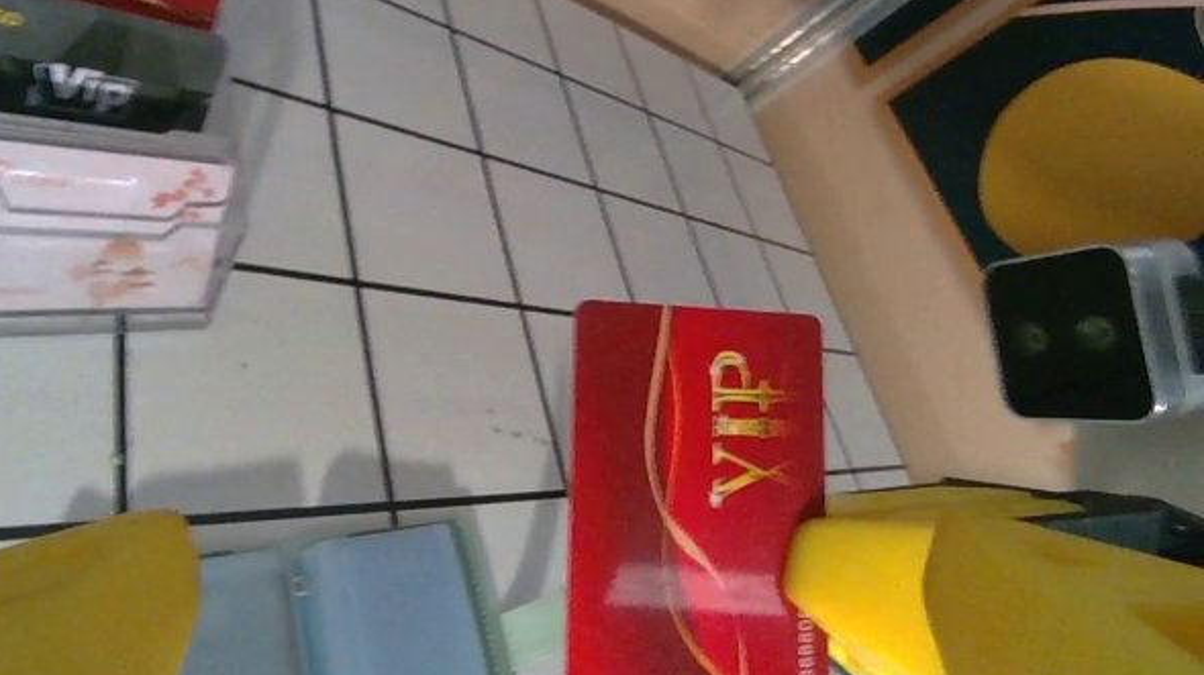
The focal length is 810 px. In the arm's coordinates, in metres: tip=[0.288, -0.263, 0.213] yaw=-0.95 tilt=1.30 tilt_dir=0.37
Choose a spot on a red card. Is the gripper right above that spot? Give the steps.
Red card: at (698, 402)
Going straight down, the gripper lands: below the picture
Gap right in the picture ≈ 0.047 m
Gap up in the picture ≈ 0.045 m
Picture right, in the arm's axes = (cos(yaw), sin(yaw)) = (cos(-0.95), sin(-0.95)) = (0.582, -0.813)
Picture up, in the arm's axes = (-sin(yaw), cos(yaw)) = (0.813, 0.582)
Move = gap right × picture right + gap up × picture up = 0.047 × (0.582, -0.813) + 0.045 × (0.813, 0.582) = (0.064, -0.012) m
Target = tip + move = (0.288, -0.263) + (0.064, -0.012) = (0.352, -0.275) m
Distance to move = √(0.064² + (-0.012)²) = 0.065 m
Lined up (within 0.02 m)? 0.065 ≥ 0.02, so no
